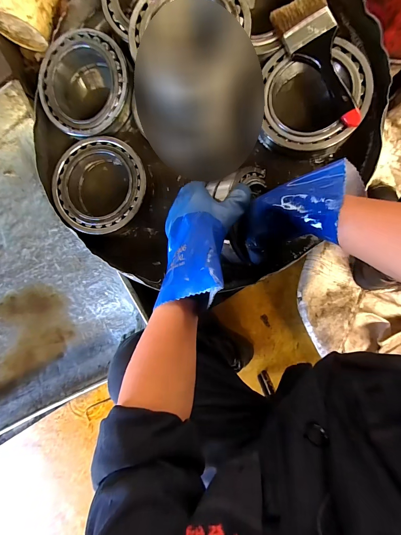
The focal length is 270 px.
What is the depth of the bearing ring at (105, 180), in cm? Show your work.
Endpoints: (98, 136), (98, 235)
Real size: about 17.0 cm
Size in pixels = 235 - 136 = 99 px
Distance from the camera = focal length * real size / size in pixels = 270 * 17.0 / 99 = 46.4 cm
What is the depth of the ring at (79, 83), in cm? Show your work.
Endpoints: (85, 28), (85, 137)
Real size: about 18.7 cm
Size in pixels = 137 - 28 = 109 px
Distance from the camera = focal length * real size / size in pixels = 270 * 18.7 / 109 = 46.3 cm
